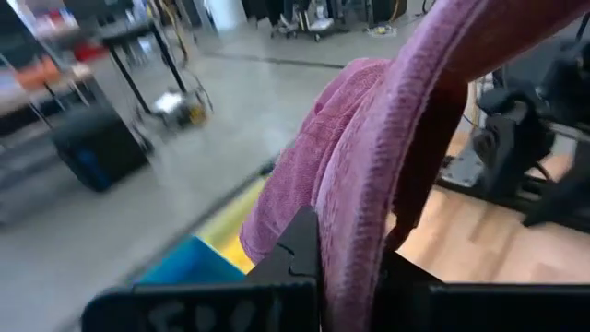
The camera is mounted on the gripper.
(1) what's the gap in depth from the spot at pixel [105, 122] to the spot at pixel [370, 41]
Use meters.
Solution: It's 1.57 m farther away.
(2) what's the gap in depth from the spot at pixel [518, 112] to the spot at pixel [188, 110]
Use meters.
Solution: It's 2.76 m farther away.
(3) what's the gap in depth from the spot at pixel [543, 251] to the spot at pixel [66, 134]
Use meters.
Solution: It's 1.74 m farther away.
